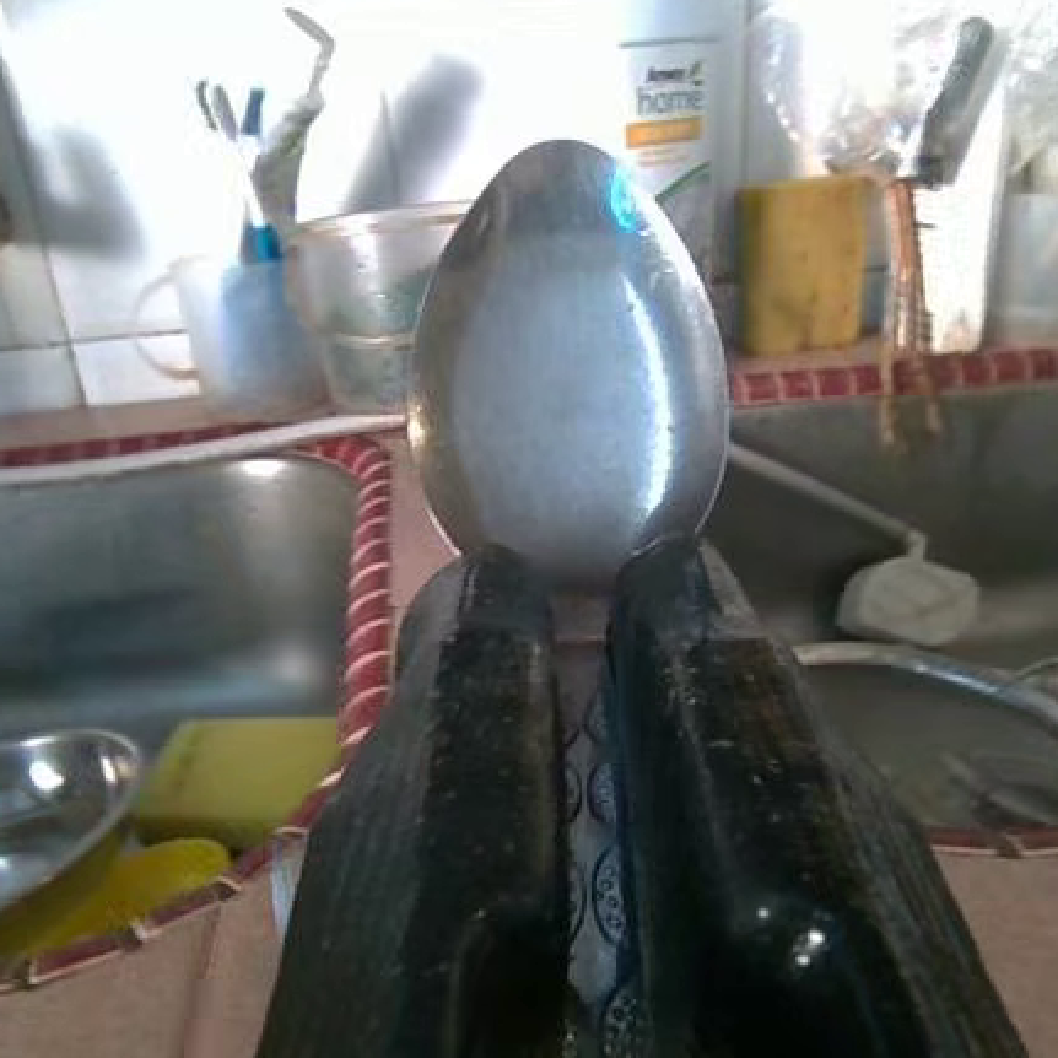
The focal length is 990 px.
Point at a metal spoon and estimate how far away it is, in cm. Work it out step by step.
Location: (570, 364)
Edges: (565, 577), (580, 143)
Apparent size = √((580 − 565)² + (577 − 143)²) = 434 px
Real size ≈ 5.2 cm
Distance from the camera = focal length × real size ÷ apparent size = 990 × 5.2 ÷ 434 = 11.9 cm
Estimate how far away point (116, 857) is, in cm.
34.7
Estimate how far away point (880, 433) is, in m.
0.508
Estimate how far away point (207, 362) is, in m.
0.499
